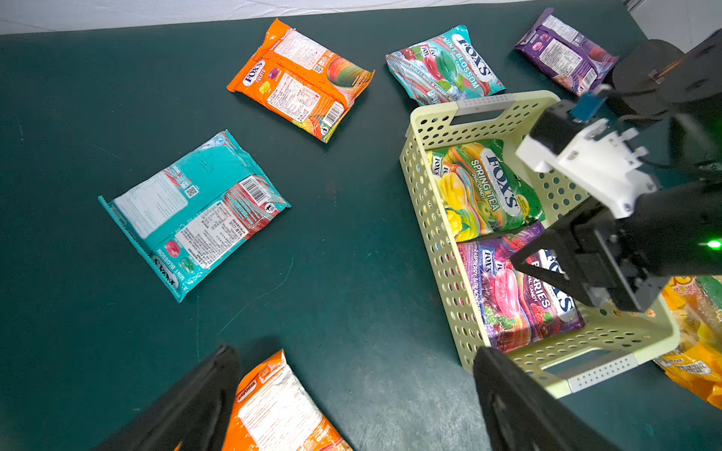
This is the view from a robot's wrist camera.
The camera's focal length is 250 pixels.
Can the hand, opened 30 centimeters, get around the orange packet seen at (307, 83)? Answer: Yes
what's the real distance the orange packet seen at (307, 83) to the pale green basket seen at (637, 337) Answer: 47 centimeters
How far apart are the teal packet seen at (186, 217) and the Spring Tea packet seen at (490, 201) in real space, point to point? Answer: 37 centimeters
